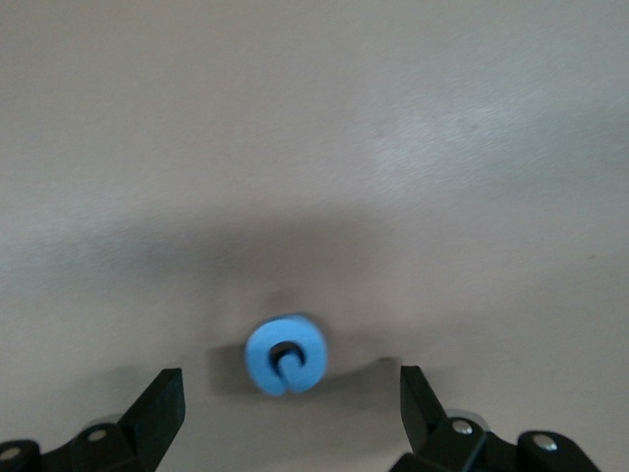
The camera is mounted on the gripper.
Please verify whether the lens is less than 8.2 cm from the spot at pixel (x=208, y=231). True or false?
False
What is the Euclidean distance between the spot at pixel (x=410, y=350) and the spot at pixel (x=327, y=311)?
3.8 cm
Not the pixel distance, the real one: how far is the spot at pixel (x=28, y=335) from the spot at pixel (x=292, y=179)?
13.1 cm
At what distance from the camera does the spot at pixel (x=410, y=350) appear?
15.6 cm
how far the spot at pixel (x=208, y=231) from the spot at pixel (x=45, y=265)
7.1 cm
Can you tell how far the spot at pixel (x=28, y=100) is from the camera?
15.1 cm
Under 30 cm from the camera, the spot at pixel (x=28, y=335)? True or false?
True
